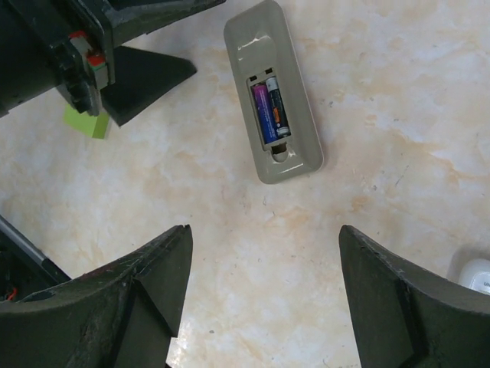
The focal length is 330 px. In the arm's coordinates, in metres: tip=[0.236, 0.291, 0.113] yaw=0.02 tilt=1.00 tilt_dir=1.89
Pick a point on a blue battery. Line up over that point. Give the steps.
Blue battery: pixel (263, 106)
Spot straight below the gripper: (323, 222)
Offset right in the image ≈ -0.036 m
Offset up in the image ≈ 0.083 m
Image right, in the arm's axes = (cos(yaw), sin(yaw)) = (cos(0.02), sin(0.02)) = (1.000, 0.020)
Image up, in the arm's axes = (-sin(yaw), cos(yaw)) = (-0.020, 1.000)
Move = offset right × image right + offset up × image up = -0.036 × (1.000, 0.020) + 0.083 × (-0.020, 1.000) = (-0.038, 0.082) m
New position = tip + move = (0.236, 0.291) + (-0.038, 0.082) = (0.198, 0.373) m
Length of the move = √((-0.038)² + 0.082²) = 0.090 m
Lined up to begin with (within 0.02 m)? 0.090 ≥ 0.02, so no
